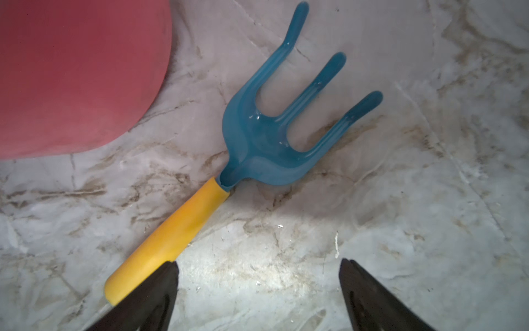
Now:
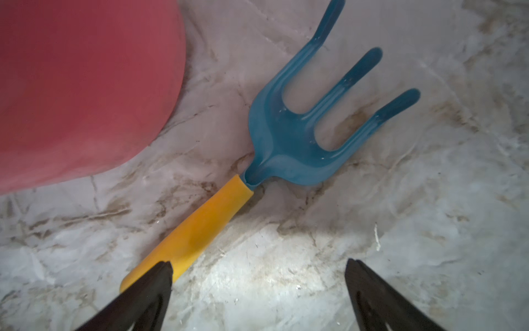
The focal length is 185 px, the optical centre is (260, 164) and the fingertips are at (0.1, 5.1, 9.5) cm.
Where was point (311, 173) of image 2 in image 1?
[283, 174]
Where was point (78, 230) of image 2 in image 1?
[53, 204]
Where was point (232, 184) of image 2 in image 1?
[208, 185]
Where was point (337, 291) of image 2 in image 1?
[294, 291]
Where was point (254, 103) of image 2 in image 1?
[230, 102]
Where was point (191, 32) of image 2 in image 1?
[179, 27]
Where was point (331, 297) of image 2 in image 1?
[287, 296]
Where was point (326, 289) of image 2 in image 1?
[284, 288]
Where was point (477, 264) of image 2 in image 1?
[427, 281]
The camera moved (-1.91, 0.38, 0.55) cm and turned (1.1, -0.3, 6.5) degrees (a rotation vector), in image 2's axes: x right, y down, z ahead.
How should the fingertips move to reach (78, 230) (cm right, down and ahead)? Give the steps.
Same point in image 1: (53, 204)
Lens distortion: small
Without the rotation = (53, 204) rotated by (-1.1, 0.3, -6.5) degrees = (60, 231)
Disparity in x = 60 - 78 = -18 px
Pixels from centre = 60 - 260 = -200 px
Depth = (focal length · move right - pixels from centre · move ahead) / disparity = (185 · (-1.91) - (-200) · 0.55) / (-18) = (-353.35 - (-110)) / (-18) = -243.35 / (-18) = 13.5 cm
Right of the camera ≈ -13.3 cm
Down from the camera ≈ 4.5 cm
Offset = (right, down, depth) - fingertips = (-13.3, 4.5, 13.5) - (0.1, 5.1, 9.5) = (-13.4, -0.6, 4.0) cm
Is that point where the fingertips would close? no
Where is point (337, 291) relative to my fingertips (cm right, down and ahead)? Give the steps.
Same point in image 1: (294, 291)
Lens distortion: small
Without the rotation = (294, 291) rotated by (-1.1, 0.3, -6.5) degrees = (310, 292)
Disparity in x = 310 - 337 = -27 px
Pixels from centre = 310 - 260 = 50 px
Depth = (focal length · move right - pixels from centre · move ahead) / disparity = (185 · (-1.91) - 50 · 0.55) / (-27) = (-353.35 - 27.5) / (-27) = -380.85 / (-27) = 14.1 cm
Right of the camera ≈ 5.9 cm
Down from the camera ≈ 9.0 cm
Offset = (right, down, depth) - fingertips = (5.9, 9.0, 14.1) - (0.1, 5.1, 9.5) = (5.8, 3.9, 4.6) cm
Is that point where the fingertips would close? no
